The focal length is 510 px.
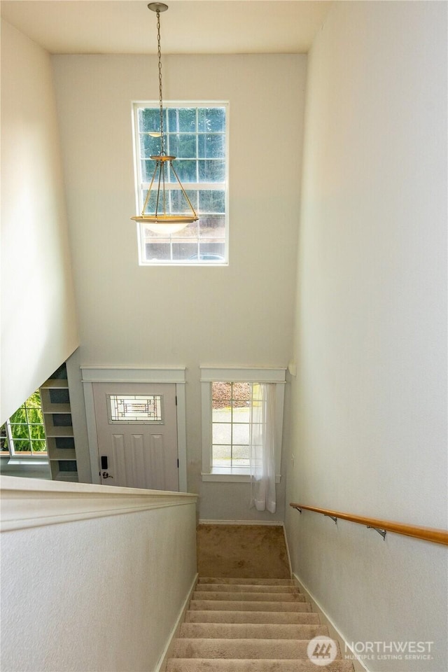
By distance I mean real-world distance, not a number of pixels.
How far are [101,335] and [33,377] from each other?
1.26 meters

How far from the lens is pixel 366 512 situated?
8.18 ft

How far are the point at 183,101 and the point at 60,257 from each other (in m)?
1.91

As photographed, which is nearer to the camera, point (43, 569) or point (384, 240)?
point (43, 569)

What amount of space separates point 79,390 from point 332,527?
3.49 meters

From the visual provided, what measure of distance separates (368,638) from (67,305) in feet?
13.2

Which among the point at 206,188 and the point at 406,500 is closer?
the point at 406,500

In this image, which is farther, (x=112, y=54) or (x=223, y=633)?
(x=112, y=54)

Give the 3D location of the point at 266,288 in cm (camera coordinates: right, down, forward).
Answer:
(45, -50, 536)

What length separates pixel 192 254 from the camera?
17.7ft

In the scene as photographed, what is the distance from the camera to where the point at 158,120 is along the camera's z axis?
499 centimetres

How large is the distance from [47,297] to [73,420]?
6.00 ft

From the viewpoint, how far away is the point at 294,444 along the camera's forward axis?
5.38 metres

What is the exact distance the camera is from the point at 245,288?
537 centimetres

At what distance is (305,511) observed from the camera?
444 centimetres

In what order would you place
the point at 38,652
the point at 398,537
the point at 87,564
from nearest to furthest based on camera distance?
the point at 38,652
the point at 87,564
the point at 398,537

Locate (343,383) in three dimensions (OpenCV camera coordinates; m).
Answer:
(0.72, 0.29, 3.06)

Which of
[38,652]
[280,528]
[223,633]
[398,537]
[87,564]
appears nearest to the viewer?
[38,652]

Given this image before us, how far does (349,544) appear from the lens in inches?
111

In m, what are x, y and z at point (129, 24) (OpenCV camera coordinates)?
(-0.74, -2.47, 4.00)

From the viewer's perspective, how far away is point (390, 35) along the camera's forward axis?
2189mm

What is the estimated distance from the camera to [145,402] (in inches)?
230

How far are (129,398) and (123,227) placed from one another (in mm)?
1959
